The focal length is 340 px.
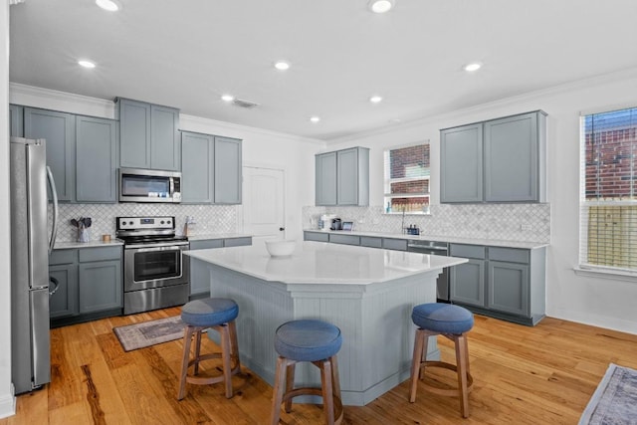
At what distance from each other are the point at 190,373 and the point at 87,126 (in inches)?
129

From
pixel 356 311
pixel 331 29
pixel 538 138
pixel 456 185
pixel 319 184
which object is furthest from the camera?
pixel 319 184

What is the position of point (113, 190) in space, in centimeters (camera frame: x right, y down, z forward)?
(-260, -28, 431)

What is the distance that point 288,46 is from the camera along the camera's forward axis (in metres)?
2.97

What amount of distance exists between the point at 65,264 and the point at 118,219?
0.96 meters

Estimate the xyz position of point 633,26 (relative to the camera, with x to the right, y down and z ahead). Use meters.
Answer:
(2.46, -1.45, 2.65)

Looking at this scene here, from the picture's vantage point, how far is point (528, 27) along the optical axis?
2.64 m

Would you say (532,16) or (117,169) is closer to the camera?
(532,16)

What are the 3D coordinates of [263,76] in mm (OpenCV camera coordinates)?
(-589, -1454, 3615)

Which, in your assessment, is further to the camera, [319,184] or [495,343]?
[319,184]

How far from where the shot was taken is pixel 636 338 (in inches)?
133

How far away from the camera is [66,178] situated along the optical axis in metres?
4.00

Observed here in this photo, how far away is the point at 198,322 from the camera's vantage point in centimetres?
229

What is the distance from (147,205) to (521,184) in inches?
192

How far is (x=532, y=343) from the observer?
3.30 metres

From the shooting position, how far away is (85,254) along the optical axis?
384 cm

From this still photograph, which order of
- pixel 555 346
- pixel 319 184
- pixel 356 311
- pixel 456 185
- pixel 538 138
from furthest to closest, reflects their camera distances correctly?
pixel 319 184 > pixel 456 185 > pixel 538 138 > pixel 555 346 > pixel 356 311

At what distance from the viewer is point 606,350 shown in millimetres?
3119

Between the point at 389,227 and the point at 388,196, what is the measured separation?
541 mm

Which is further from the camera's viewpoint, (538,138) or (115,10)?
(538,138)

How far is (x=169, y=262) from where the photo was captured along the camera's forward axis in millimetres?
4441

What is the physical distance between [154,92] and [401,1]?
3090 millimetres

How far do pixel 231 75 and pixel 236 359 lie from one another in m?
2.78
